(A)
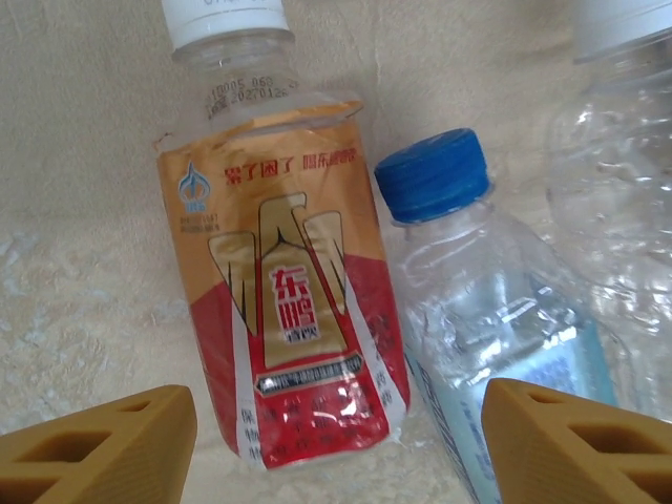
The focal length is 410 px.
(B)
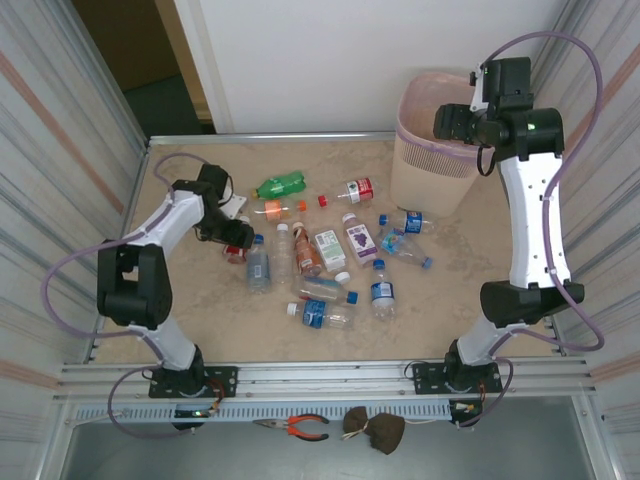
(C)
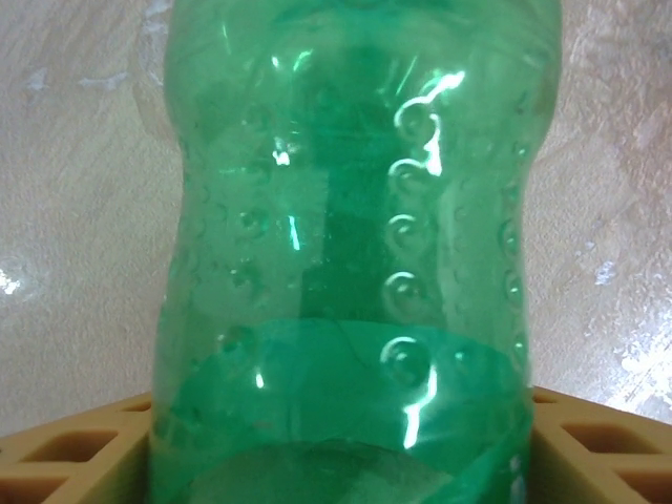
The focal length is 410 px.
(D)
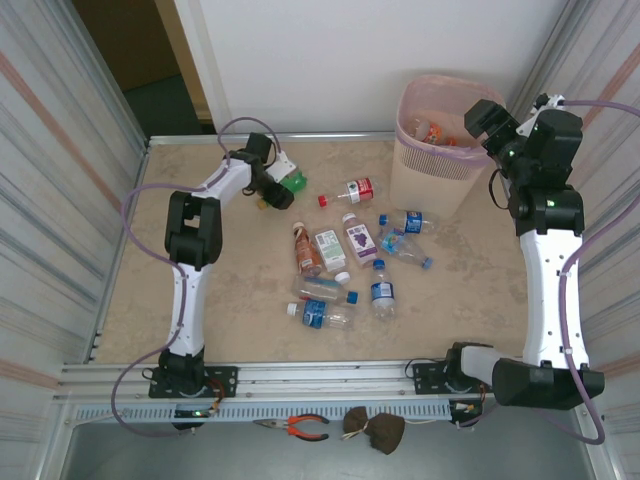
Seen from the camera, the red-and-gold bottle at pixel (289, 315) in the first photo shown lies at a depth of 10 cm.
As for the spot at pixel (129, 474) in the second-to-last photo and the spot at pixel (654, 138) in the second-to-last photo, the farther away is the spot at pixel (654, 138) in the second-to-last photo.
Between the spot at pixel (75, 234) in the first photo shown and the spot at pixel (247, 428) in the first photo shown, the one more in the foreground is the spot at pixel (247, 428) in the first photo shown.
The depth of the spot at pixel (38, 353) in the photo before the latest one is 10 cm.
